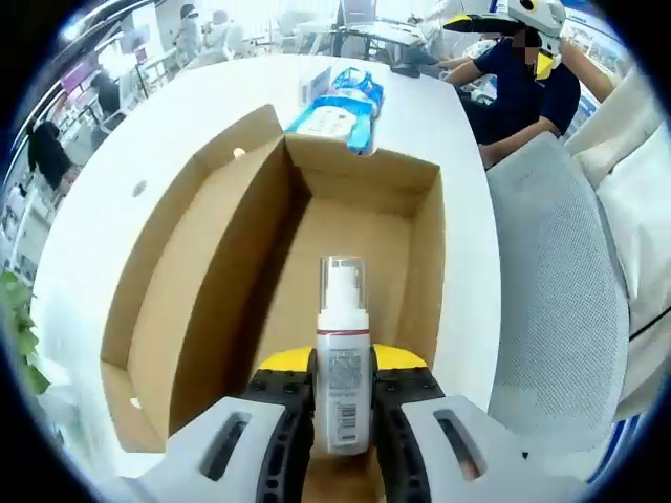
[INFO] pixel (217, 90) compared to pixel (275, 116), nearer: Pixel (275, 116).
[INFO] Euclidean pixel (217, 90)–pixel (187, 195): 44.0 centimetres.
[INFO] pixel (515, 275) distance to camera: 24.9 centimetres.
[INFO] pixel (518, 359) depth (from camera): 18.3 centimetres.
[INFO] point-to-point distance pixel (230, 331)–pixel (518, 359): 32.0 centimetres.
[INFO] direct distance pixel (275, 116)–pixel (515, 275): 36.5 centimetres.
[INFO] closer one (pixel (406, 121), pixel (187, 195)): Pixel (187, 195).
